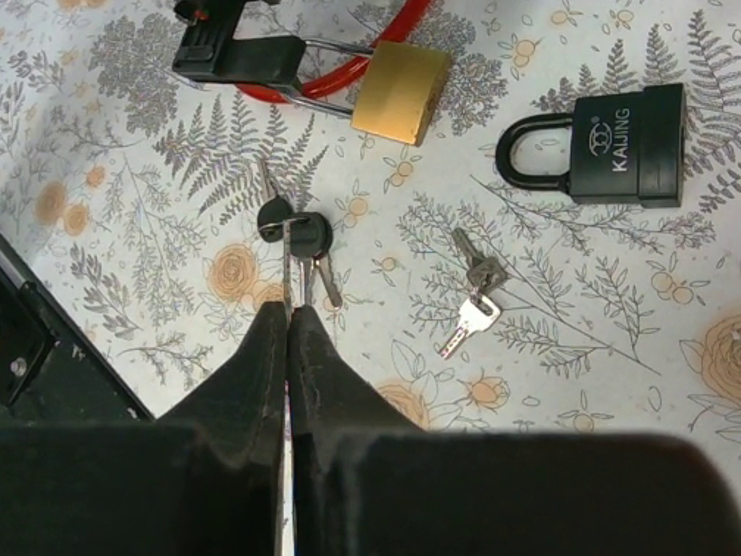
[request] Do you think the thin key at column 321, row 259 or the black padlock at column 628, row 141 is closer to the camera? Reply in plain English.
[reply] In the comparison between the thin key at column 321, row 259 and the black padlock at column 628, row 141, the closer to the camera is the black padlock.
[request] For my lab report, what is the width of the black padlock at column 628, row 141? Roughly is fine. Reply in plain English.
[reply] The real-world width of the black padlock at column 628, row 141 is close to 5 centimeters.
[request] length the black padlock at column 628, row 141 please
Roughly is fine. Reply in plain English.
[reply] At full length, the black padlock at column 628, row 141 measures close to 9 centimeters.
